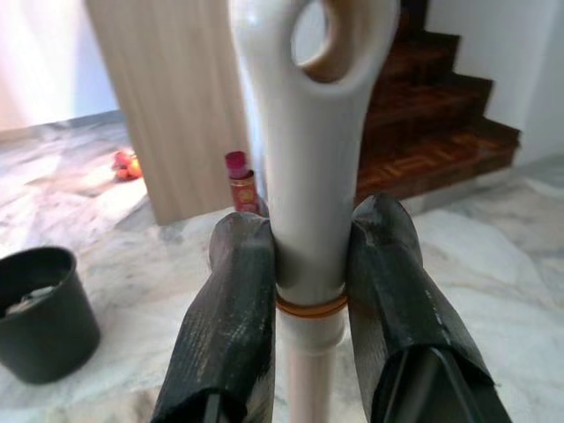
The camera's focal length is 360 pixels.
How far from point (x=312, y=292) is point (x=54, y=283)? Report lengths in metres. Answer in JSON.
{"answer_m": 1.192}
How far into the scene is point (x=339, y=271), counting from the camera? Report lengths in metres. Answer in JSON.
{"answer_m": 0.091}
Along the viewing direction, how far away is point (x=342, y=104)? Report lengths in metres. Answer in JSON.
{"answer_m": 0.066}
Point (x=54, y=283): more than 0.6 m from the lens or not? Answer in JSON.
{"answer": true}
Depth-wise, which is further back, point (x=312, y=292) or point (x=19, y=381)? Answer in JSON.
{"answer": "point (x=19, y=381)"}
